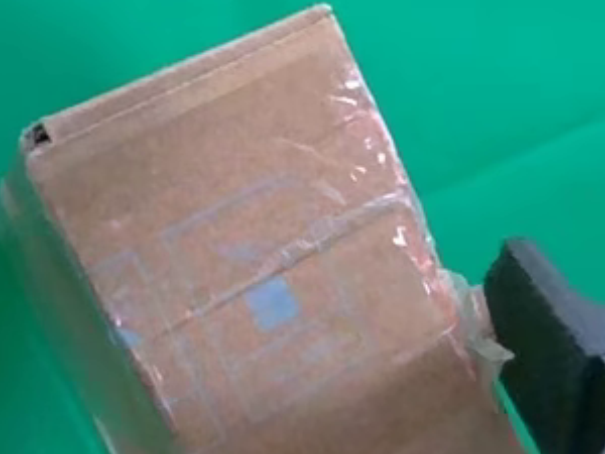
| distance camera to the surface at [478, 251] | 43 centimetres |
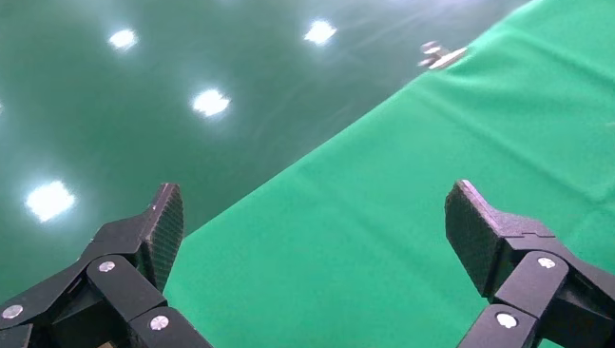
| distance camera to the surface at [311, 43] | 76 centimetres |
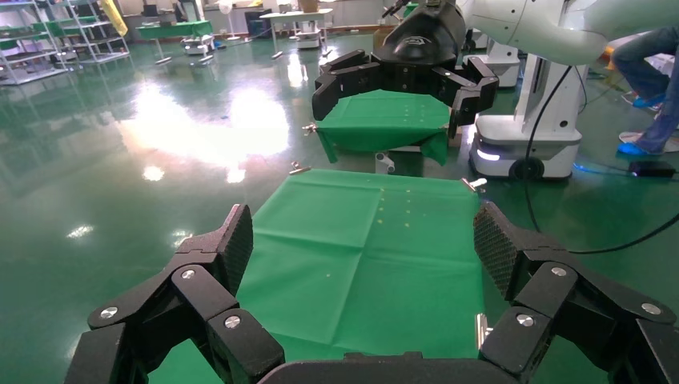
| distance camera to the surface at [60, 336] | 144 centimetres |
